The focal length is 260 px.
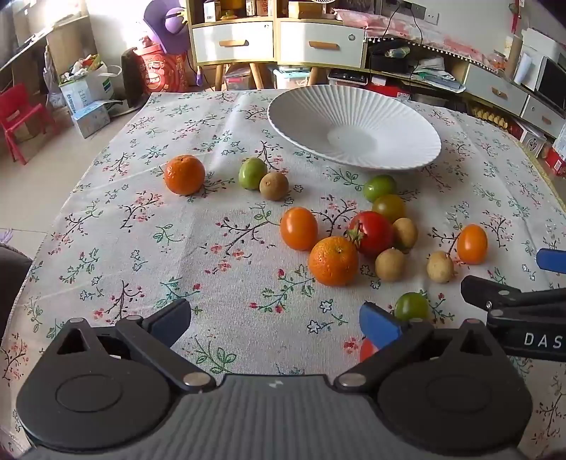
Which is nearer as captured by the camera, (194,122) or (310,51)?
(194,122)

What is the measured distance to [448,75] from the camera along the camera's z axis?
853 millimetres

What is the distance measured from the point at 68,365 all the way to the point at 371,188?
0.250m

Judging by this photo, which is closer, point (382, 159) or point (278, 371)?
point (278, 371)

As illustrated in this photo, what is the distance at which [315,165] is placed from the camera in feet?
0.893

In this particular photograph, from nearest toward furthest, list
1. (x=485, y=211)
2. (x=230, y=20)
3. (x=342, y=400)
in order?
(x=342, y=400) → (x=485, y=211) → (x=230, y=20)

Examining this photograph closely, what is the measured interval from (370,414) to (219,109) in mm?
415

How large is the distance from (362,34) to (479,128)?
0.776 m

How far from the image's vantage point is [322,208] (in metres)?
0.239

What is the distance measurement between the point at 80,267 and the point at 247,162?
7.70 inches

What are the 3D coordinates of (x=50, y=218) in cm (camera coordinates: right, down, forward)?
(-82.0, -8.6, 70.1)

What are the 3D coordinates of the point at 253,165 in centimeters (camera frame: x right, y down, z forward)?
(-2.1, -7.4, 24.6)

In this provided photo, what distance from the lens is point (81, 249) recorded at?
21.5cm

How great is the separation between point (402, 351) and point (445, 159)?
0.333 m

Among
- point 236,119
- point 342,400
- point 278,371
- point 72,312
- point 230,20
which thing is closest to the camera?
point 342,400

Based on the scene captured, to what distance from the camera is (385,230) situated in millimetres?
191

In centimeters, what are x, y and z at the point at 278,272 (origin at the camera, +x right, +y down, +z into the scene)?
(0.3, 2.3, 20.2)

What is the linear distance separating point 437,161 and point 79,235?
43.4cm

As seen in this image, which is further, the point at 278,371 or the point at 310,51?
the point at 310,51

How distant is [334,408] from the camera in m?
0.047

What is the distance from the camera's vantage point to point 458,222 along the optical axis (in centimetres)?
22.3

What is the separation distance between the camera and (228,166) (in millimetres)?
276

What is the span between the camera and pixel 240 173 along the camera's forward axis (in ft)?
0.815
